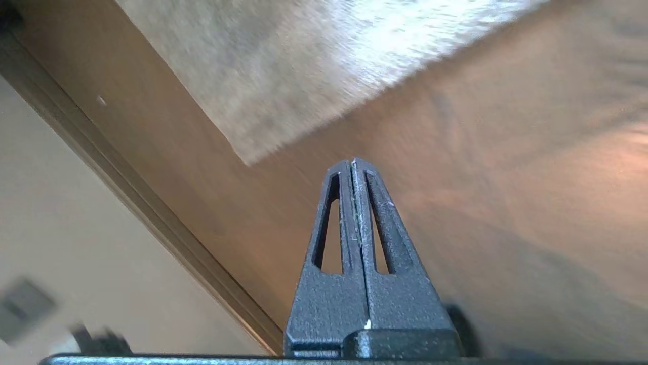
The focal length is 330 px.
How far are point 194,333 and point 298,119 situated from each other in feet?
2.270

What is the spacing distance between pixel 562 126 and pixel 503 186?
9.1 cm

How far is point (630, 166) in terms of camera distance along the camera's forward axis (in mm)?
304

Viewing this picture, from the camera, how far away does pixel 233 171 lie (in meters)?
0.638

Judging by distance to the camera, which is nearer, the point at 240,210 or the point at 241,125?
the point at 241,125

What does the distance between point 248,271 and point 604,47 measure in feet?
2.707

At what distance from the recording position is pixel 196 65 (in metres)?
0.503

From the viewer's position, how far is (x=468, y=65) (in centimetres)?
32.3

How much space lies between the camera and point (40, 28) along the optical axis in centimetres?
67.2

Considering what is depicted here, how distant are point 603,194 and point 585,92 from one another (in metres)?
0.113

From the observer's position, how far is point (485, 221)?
1.379 feet

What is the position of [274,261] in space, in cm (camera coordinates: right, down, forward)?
(-12.0, 18.2, 77.5)

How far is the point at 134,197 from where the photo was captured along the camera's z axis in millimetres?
819

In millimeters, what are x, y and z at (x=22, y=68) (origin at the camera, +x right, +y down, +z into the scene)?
(-668, -256, 719)

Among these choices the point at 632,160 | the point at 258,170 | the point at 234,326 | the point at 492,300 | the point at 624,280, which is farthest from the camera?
the point at 234,326

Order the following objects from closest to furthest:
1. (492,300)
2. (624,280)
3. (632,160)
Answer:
(632,160) → (624,280) → (492,300)

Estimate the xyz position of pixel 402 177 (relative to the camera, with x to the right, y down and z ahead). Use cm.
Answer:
(10.6, -1.0, 44.6)

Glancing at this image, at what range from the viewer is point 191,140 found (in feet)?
2.120

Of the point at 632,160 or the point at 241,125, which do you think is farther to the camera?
the point at 241,125

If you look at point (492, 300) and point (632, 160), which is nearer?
point (632, 160)

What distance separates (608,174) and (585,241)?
9.1 cm

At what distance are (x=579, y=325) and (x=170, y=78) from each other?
72.6cm

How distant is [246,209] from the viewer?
0.698 m
